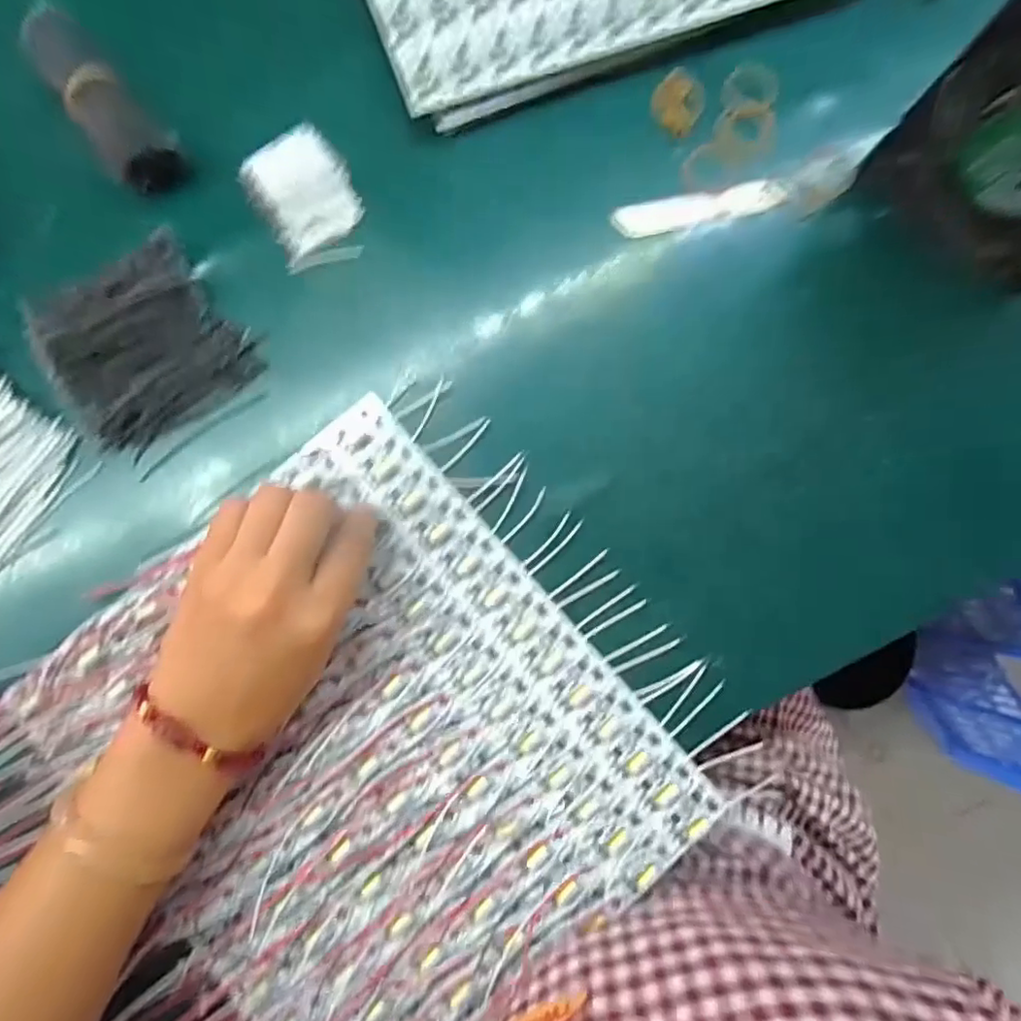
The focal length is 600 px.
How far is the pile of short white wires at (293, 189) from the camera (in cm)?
33.6
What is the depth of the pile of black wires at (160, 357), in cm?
32.2
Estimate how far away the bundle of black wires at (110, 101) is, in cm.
33.2
